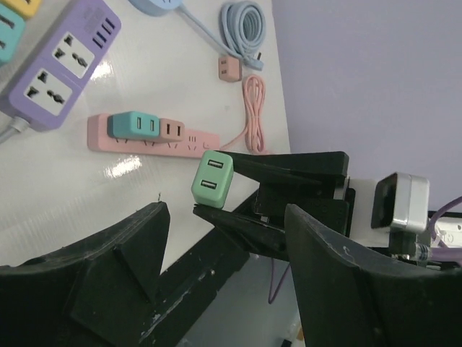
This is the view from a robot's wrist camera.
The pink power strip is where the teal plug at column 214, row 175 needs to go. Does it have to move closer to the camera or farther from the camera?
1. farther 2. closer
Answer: 1
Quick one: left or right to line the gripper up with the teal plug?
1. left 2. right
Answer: 1
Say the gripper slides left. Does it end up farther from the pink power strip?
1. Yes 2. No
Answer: 2
